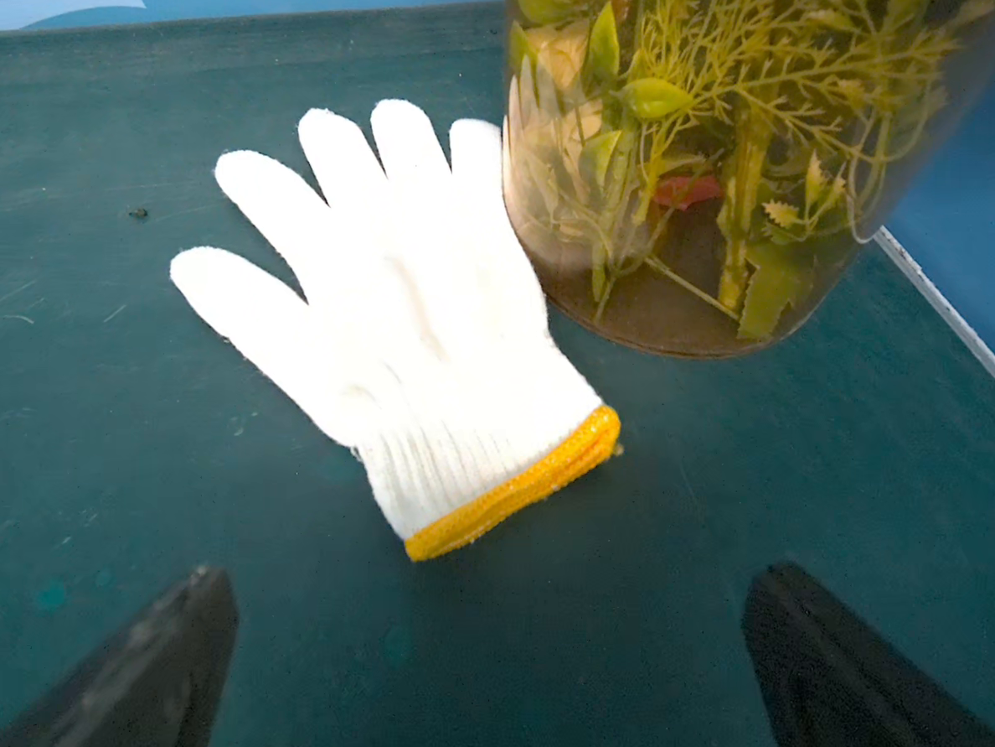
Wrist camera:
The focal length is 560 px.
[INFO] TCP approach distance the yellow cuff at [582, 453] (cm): 8.0
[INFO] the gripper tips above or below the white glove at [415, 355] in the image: below
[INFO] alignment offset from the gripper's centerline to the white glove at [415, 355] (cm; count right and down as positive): (-2.8, +2.2)
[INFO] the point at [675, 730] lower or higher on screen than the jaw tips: lower
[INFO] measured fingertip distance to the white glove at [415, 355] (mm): 123
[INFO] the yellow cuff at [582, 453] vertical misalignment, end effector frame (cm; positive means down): +3.3
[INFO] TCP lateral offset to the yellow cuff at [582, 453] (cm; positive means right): +2.9
